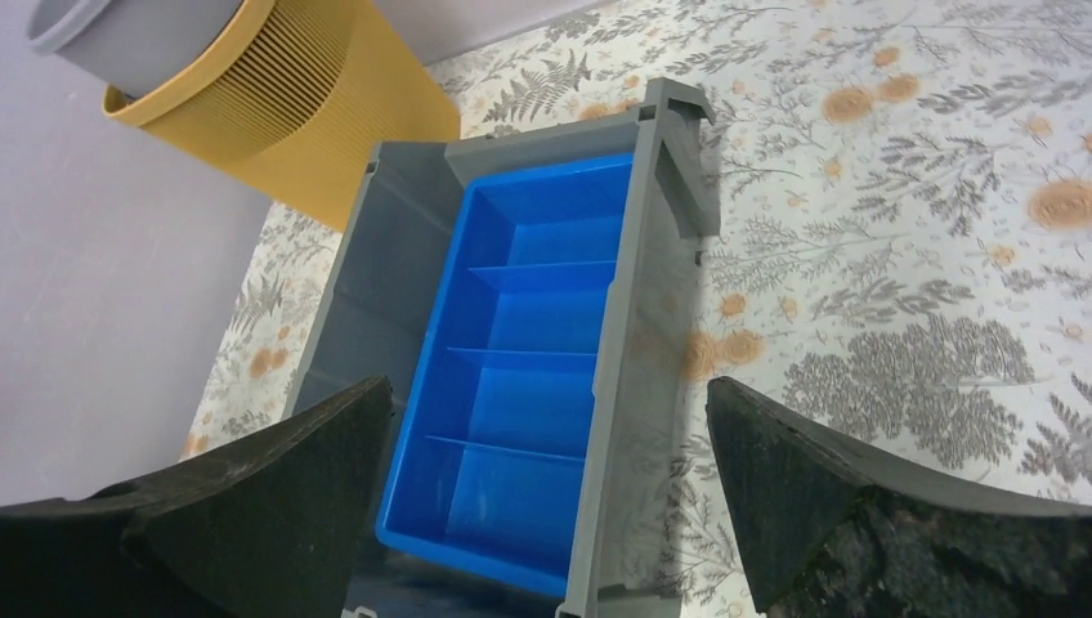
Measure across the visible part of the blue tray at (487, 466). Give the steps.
Real span ≈ 35.1 cm
Edge pixels: (468, 570), (531, 168)
Span in the image = √((531 - 468)² + (570 - 168)²) = 407 px
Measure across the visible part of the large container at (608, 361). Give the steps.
Real span ≈ 30.6 cm
Edge pixels: (314, 326), (680, 364)
Span in the image = √((680 - 314)² + (364 - 326)²) = 368 px
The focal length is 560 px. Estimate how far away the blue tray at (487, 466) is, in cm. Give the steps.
Distance = focal length × real span / span in the image = 560 × 35.1 / 407 = 48.3 cm
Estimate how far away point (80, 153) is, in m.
0.74
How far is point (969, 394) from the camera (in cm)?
37.4
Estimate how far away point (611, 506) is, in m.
0.33
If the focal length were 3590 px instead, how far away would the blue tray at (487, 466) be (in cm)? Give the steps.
Distance = focal length × real span / span in the image = 3590 × 35.1 / 407 = 309.6 cm
